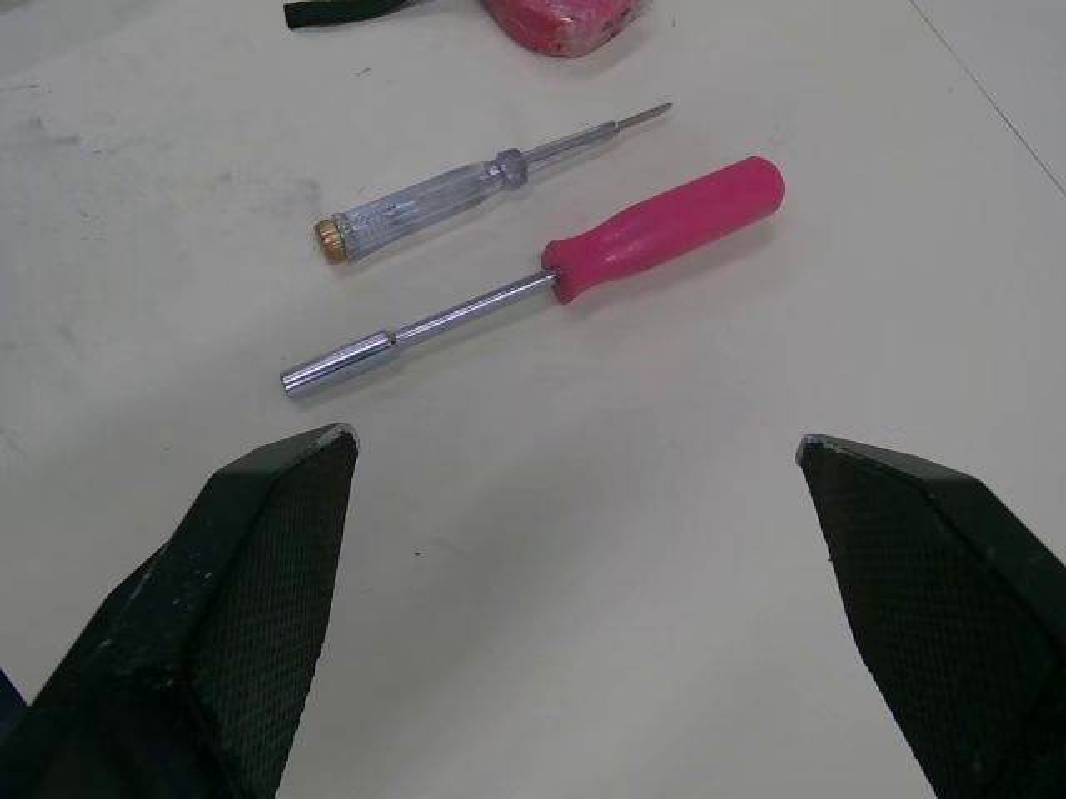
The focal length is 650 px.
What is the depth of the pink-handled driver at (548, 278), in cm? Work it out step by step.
True size ≈ 17.4 cm
Edges: (288, 392), (781, 177)
Size in pixels = √((781 - 288)² + (392 - 177)²) = 538 px
Distance from the camera = focal length · true size / size in pixels = 650 · 17.4 / 538 = 21.0 cm
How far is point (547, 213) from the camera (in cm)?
21.8
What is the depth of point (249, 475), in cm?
7.3
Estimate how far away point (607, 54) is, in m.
0.235
